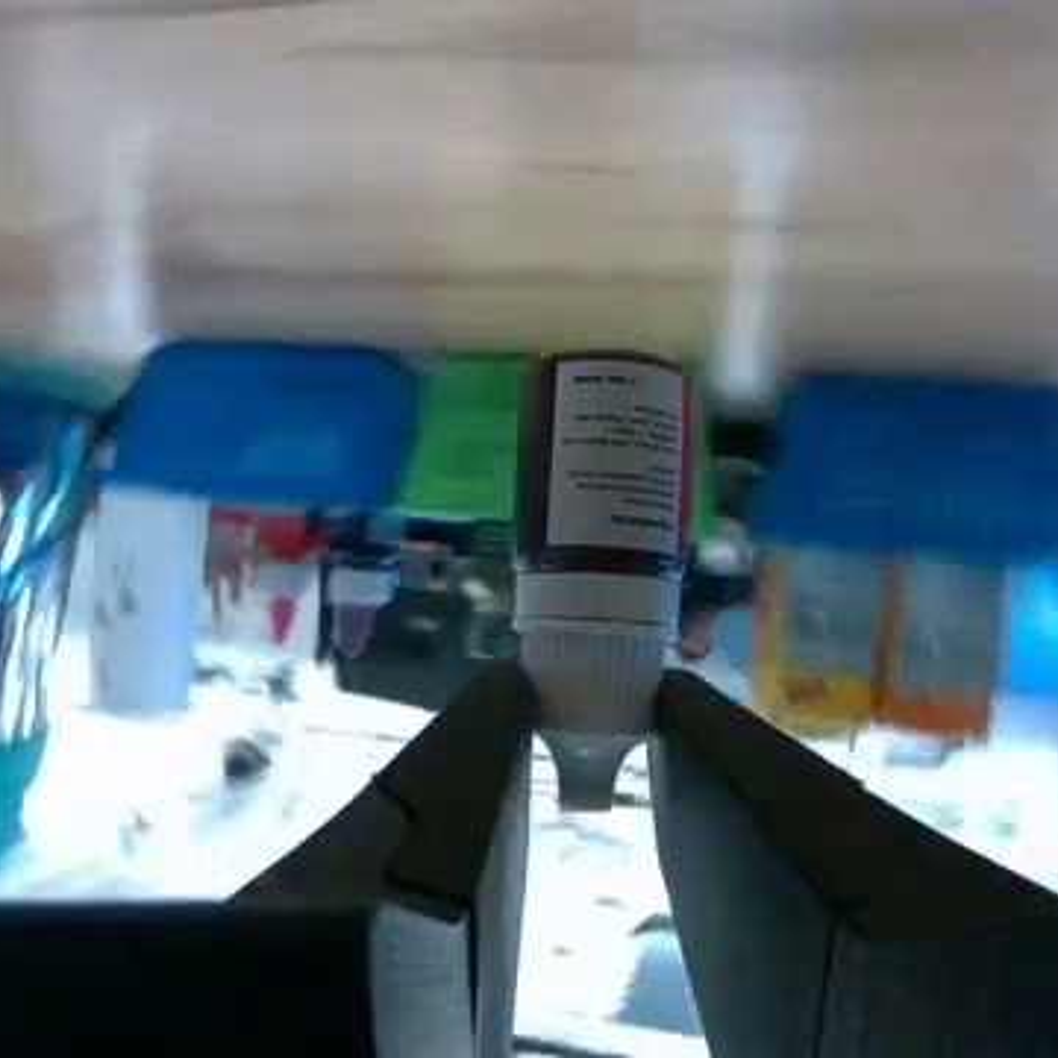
Longest visible extent of the small bottle near (606, 407)? (Unit: inches)
I'd put the small bottle near (606, 407) at 1.9 inches.
Planning a pinch grasp on the small bottle near (606, 407): how wide is it? (Unit: inches)
Something like 0.7 inches.
